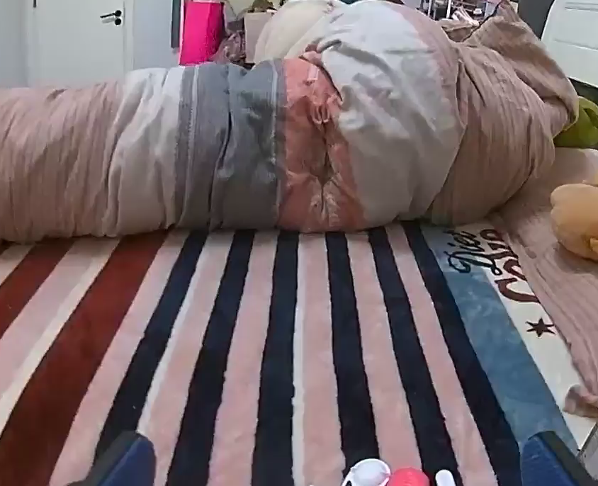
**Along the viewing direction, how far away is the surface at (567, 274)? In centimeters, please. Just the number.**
49.9

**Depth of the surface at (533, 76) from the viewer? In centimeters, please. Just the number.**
61.5

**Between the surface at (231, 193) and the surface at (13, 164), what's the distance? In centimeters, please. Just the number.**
32.6

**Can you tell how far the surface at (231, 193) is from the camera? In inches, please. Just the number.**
23.6

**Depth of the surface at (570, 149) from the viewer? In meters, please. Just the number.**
0.752

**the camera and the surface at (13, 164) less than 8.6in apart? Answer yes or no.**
No

